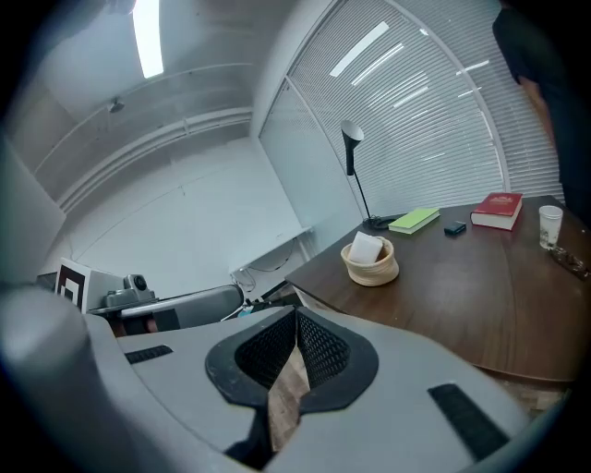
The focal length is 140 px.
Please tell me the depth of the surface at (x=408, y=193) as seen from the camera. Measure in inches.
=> 30.5 in.
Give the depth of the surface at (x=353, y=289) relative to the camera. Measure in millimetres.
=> 402 mm.
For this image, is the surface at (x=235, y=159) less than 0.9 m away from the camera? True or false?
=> False.
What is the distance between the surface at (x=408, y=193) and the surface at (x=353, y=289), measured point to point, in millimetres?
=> 833 mm.
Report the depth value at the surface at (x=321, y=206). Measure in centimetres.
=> 159.3 cm.
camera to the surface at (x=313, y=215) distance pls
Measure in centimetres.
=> 179.5 cm.
